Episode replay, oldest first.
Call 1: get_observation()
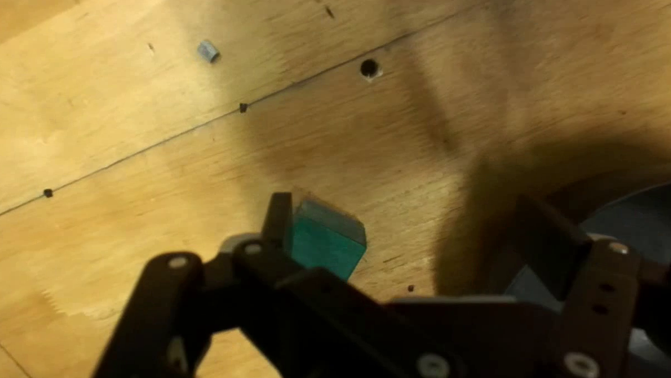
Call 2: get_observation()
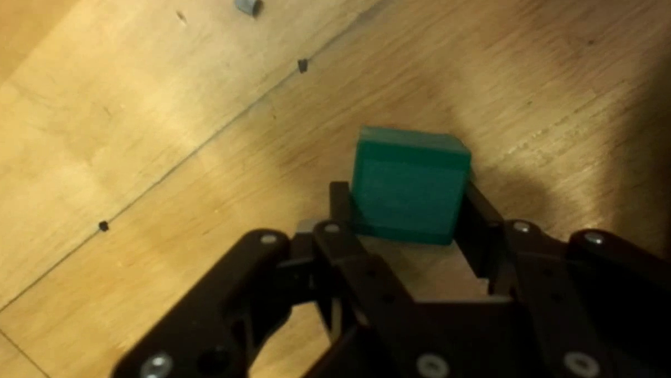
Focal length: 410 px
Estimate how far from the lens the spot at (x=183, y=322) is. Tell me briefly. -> Its depth is about 3.3 in.
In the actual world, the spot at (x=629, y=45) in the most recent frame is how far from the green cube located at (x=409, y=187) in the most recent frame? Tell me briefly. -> approx 4.8 in
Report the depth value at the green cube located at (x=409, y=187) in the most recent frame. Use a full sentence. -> The camera is 5.9 in from the green cube located at (x=409, y=187) in the most recent frame.
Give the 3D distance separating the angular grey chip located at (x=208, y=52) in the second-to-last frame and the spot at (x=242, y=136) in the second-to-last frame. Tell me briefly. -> It's about 2.1 in.
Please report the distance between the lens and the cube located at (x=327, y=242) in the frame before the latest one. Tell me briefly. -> 8.7 in, roughly.
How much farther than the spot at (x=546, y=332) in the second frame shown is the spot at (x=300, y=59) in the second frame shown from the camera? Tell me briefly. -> Approximately 4.9 in.
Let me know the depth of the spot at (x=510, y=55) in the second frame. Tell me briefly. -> Maybe 7.4 in.
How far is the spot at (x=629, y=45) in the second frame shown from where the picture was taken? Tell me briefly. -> The depth is 7.1 in.
